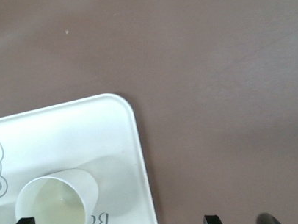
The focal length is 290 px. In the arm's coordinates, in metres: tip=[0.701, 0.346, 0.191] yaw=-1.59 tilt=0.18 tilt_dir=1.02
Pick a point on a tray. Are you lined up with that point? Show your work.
Tray: at (122, 130)
Going straight down, the gripper lands at: (152, 161)
Gap right in the image ~ -0.038 m
Gap up in the image ~ 0.039 m
Image right, in the arm's axes = (cos(yaw), sin(yaw)) = (cos(-1.59), sin(-1.59)) = (-0.019, -1.000)
Image up, in the arm's axes = (-sin(yaw), cos(yaw)) = (1.000, -0.019)
Move = gap right * image right + gap up * image up = -0.038 * (-0.019, -1.000) + 0.039 * (1.000, -0.019) = (0.040, 0.037) m
New position = tip + move = (0.701, 0.346) + (0.040, 0.037) = (0.741, 0.383) m
Length of the move = sqrt(0.040**2 + 0.037**2) = 0.054 m
Lined up (within 0.02 m)? 0.054 >= 0.02, so no
